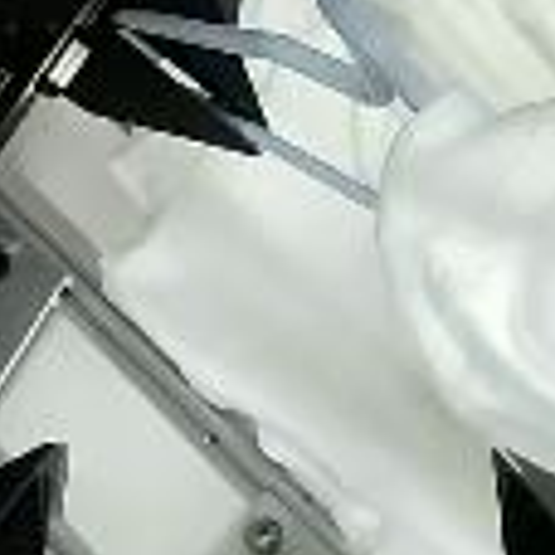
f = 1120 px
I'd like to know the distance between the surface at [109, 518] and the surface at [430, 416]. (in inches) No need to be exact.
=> 8 in
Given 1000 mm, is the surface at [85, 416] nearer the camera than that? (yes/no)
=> Yes
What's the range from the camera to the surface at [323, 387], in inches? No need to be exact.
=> 21 in
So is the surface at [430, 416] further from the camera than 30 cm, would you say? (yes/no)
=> Yes
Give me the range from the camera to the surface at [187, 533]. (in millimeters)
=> 604 mm
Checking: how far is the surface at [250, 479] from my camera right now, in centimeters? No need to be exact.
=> 58 cm
